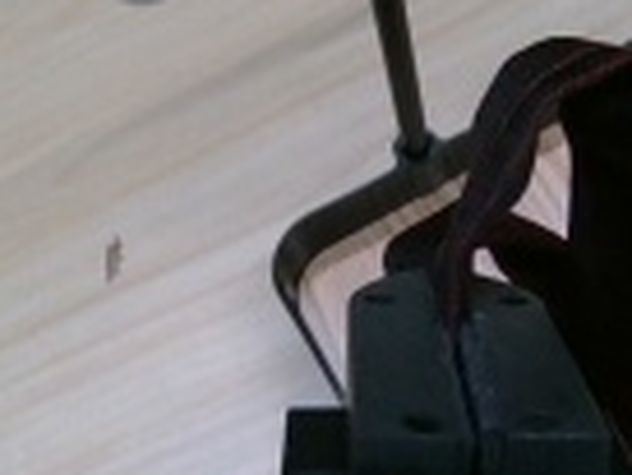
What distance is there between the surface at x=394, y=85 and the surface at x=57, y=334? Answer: 5.5 in.
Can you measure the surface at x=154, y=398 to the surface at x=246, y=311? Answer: 1.5 in.
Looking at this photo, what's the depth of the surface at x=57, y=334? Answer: 12.8 in.
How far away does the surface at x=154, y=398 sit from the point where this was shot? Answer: 12.0 in.
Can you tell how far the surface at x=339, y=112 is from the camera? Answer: 13.4 in.
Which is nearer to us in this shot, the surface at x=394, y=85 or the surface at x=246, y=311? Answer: The surface at x=394, y=85.
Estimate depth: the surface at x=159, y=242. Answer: 13.1 in.
